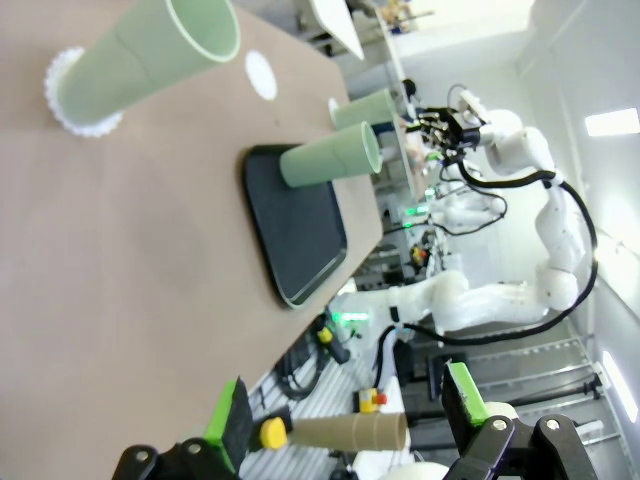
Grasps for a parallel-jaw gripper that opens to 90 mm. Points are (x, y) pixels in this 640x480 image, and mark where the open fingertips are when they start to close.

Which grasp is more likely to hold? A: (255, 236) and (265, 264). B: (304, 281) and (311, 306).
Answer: B

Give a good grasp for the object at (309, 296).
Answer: [[293, 293], [295, 313]]

